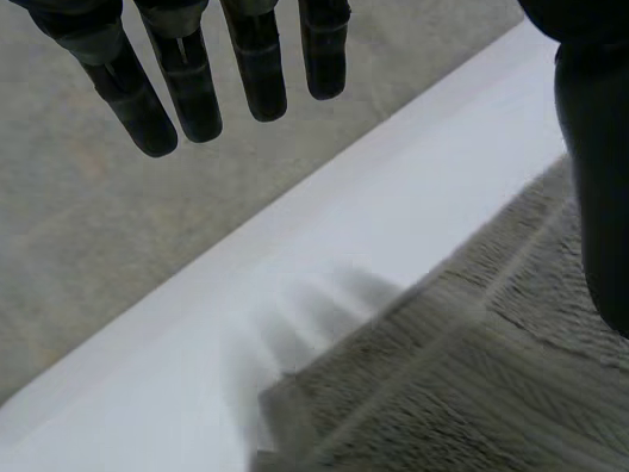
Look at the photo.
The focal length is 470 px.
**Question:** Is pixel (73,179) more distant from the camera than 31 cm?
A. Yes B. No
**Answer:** A

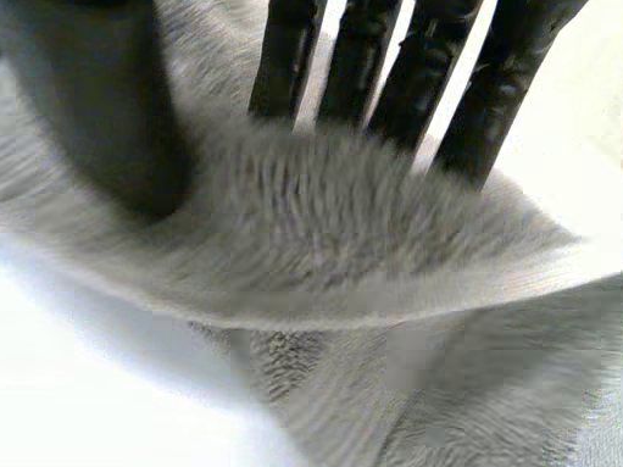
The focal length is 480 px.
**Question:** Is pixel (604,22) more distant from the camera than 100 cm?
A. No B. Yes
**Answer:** A

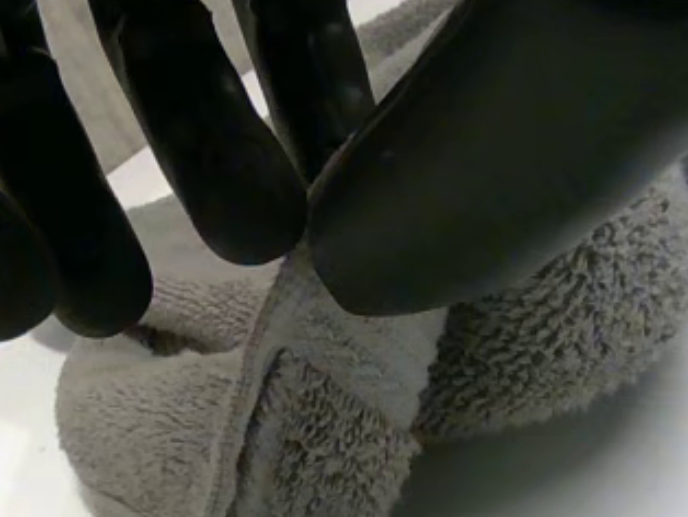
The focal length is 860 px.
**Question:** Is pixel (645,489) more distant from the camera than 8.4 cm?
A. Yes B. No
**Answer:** A

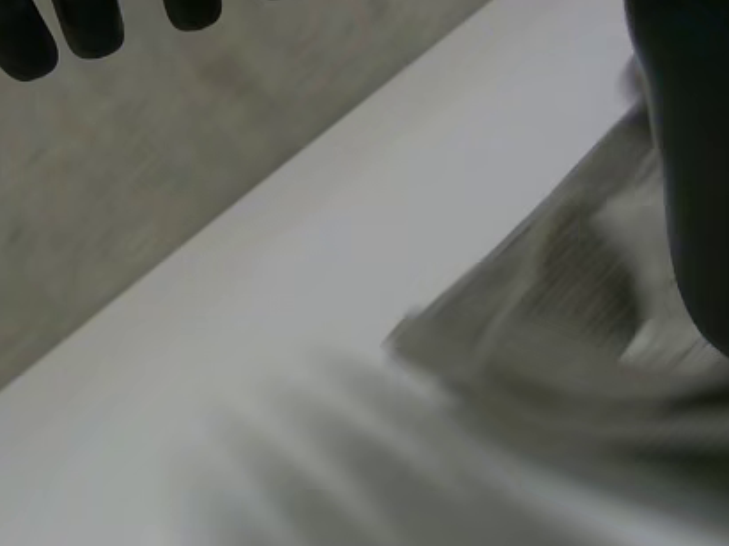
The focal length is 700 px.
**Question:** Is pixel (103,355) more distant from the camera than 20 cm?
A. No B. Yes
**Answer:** B

